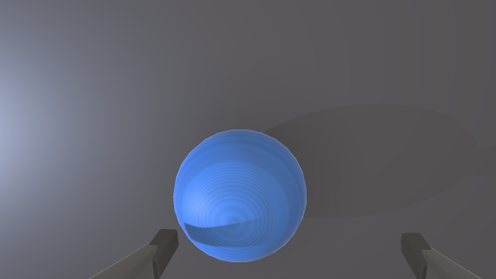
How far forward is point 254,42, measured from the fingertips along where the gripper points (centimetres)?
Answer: 5.5
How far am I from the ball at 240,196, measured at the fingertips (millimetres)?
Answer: 25
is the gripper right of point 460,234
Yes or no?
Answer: no
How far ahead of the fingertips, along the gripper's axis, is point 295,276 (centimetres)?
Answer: 5.1
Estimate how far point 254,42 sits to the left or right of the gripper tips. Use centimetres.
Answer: left by 1.7
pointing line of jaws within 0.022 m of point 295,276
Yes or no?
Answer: no
